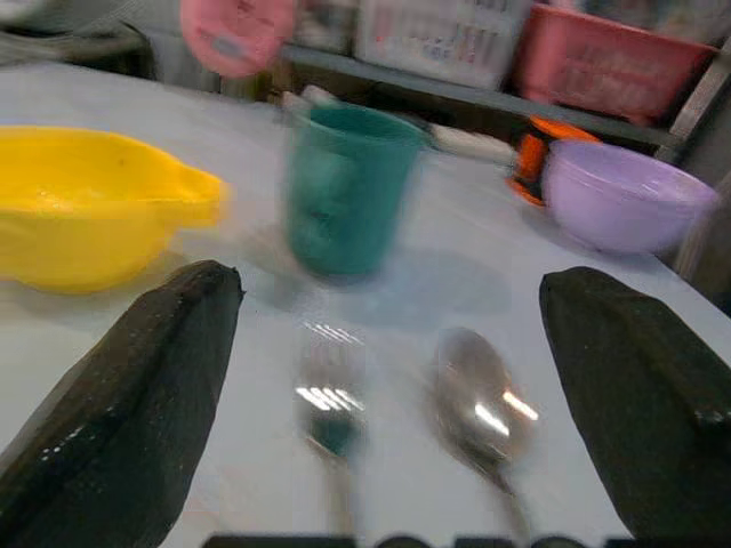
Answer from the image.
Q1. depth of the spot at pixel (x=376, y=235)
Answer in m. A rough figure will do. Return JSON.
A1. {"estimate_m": 0.28}

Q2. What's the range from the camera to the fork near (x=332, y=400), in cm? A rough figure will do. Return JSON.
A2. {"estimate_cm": 20}

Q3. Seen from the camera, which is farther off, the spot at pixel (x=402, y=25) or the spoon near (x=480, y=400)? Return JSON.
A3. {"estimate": "spot at pixel (x=402, y=25)"}

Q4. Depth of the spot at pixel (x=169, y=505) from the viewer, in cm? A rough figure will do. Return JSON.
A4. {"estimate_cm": 7}

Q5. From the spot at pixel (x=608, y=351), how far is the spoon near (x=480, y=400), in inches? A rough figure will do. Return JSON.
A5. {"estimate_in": 5}

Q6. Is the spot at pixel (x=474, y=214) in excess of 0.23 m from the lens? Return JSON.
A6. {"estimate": true}

